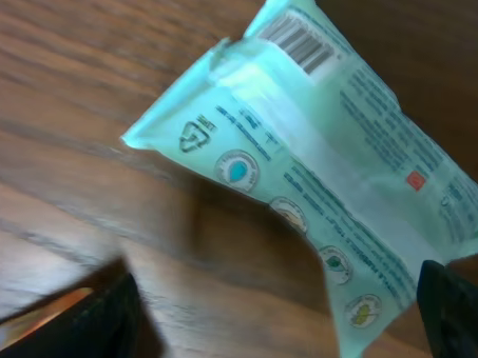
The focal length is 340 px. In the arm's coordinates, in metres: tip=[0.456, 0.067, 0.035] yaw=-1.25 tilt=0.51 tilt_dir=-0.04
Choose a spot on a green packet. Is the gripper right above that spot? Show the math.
Green packet: at (278, 118)
Spot straight below the gripper: (248, 265)
Offset right in the picture ~ 0.003 m
Offset up in the picture ~ 0.052 m
Picture right, in the arm's axes = (cos(yaw), sin(yaw)) = (cos(-1.25), sin(-1.25)) = (0.315, -0.949)
Picture up, in the arm's axes = (-sin(yaw), cos(yaw)) = (0.949, 0.315)
Move = offset right * picture right + offset up * picture up = 0.003 * (0.315, -0.949) + 0.052 * (0.949, 0.315) = (0.050, 0.014) m
New position = tip + move = (0.456, 0.067) + (0.050, 0.014) = (0.506, 0.081) m
Distance to move = sqrt(0.050**2 + 0.014**2) = 0.052 m
Lined up (within 0.02 m)? 0.052 >= 0.02, so no
